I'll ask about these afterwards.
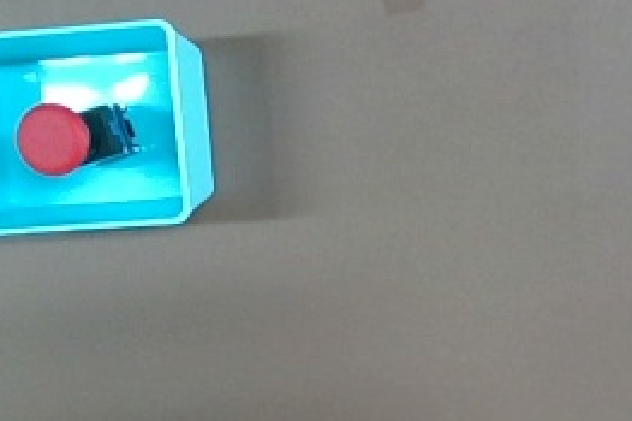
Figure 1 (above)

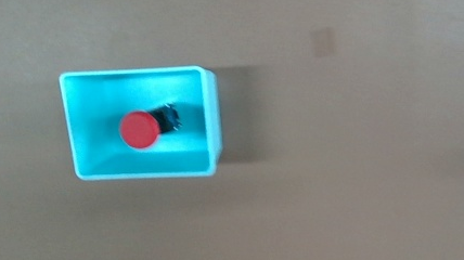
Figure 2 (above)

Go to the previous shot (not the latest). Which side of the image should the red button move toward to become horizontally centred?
right
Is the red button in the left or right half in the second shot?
left
